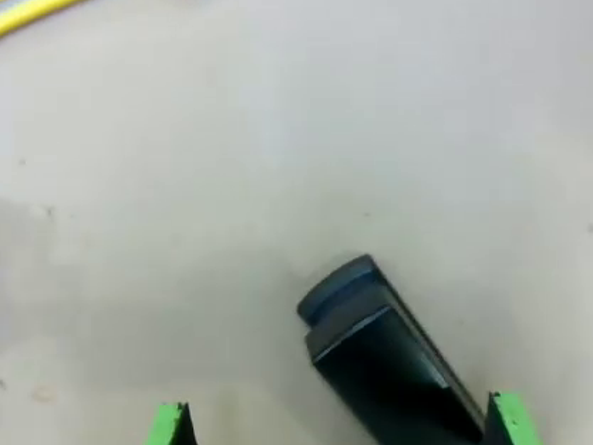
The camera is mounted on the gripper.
> Which is closer to where the photo was taken from, the black stapler at 400,405 or the spot at pixel 442,47?
black stapler at 400,405
> Tell me if the spot at pixel 0,118 is nearer to the camera than 80mm. Reply YES or NO.
NO.
> So how far away from us is the spot at pixel 504,272 in this picture? [millimeters]
179
> Tell me how far into the scene the spot at pixel 579,420 sits, measured from the camera. [millimeters]
177
> Compute the depth of the spot at pixel 138,378 in camera coordinates. [millimeters]
190
> How far away does the spot at pixel 561,425 sit from the point where this was shot? [millimeters]
178
